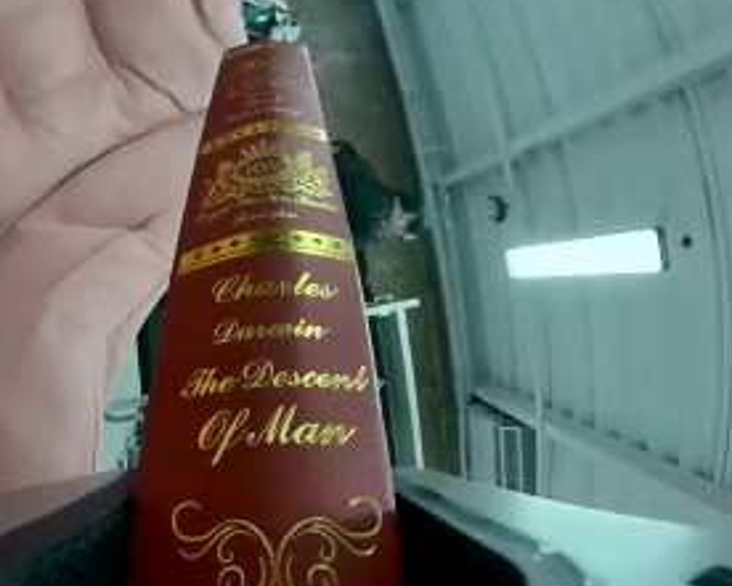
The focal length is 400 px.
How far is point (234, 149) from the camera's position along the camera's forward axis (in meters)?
0.123

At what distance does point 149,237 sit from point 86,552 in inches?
17.96

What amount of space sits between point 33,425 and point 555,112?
2.881 m

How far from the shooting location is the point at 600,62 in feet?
6.421

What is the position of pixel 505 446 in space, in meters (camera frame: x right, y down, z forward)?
(1.144, 1.222, 3.202)

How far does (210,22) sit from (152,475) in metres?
0.553

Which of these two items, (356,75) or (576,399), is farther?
(356,75)

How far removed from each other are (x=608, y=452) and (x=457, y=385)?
1561 mm

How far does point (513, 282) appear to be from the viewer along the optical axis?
3243 millimetres

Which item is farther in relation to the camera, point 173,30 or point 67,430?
point 173,30

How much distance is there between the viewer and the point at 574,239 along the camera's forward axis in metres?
2.076

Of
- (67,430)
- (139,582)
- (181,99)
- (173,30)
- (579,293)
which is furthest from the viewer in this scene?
(579,293)

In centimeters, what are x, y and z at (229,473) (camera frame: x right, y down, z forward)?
(-2.9, 4.1, 8.2)

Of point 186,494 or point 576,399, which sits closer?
point 186,494

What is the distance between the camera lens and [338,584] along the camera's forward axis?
0.252ft

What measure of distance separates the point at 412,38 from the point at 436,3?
0.450m

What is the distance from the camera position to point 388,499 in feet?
0.310

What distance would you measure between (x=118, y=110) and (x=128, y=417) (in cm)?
155.1

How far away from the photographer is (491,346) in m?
3.718

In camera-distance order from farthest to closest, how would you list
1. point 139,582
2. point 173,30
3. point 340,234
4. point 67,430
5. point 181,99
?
point 181,99 > point 173,30 > point 67,430 > point 340,234 > point 139,582

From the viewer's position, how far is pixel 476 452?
3633 millimetres

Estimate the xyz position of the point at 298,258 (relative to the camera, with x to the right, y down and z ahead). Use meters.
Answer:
(-0.018, -0.010, 0.110)

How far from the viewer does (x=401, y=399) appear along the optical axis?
3.180 metres
